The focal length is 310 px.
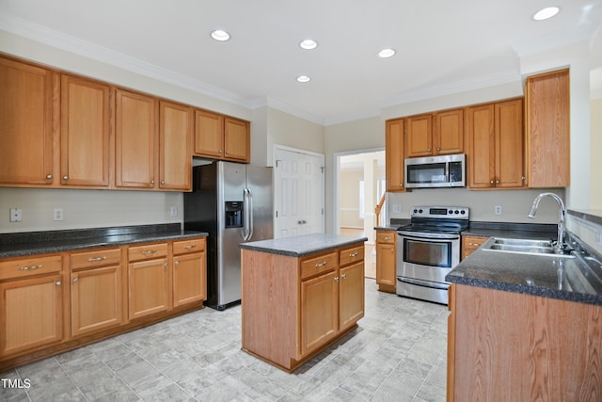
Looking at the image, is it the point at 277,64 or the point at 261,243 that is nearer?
the point at 261,243

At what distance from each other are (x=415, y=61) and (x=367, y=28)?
881 mm

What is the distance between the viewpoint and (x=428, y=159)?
3967 mm

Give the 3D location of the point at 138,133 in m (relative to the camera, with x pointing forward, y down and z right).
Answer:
(3.21, -0.71, -1.69)

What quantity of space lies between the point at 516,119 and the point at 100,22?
4159 mm

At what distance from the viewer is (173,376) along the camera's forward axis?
2166 millimetres

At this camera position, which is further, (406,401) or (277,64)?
(277,64)

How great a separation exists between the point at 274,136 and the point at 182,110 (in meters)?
1.26

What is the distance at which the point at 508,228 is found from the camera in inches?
145

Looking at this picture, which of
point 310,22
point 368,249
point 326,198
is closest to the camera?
point 310,22

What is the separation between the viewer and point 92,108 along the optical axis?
114 inches

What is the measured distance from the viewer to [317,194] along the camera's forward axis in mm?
5242

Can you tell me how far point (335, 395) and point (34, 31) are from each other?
3589 mm

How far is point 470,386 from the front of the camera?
140cm

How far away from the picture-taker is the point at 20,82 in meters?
2.49

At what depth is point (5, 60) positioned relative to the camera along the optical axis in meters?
2.43

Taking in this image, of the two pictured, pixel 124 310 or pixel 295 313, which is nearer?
pixel 295 313

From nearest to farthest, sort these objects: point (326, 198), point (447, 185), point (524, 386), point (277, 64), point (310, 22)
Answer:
point (524, 386) < point (310, 22) < point (277, 64) < point (447, 185) < point (326, 198)

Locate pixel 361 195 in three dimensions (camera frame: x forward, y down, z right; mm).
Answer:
(12234, -225, 2416)

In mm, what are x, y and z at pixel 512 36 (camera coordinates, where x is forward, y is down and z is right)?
(2678, -1435, 1841)

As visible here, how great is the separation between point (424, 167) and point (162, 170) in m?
3.21

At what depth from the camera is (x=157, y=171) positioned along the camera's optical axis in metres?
3.36

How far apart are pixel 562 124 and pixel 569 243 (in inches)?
47.6
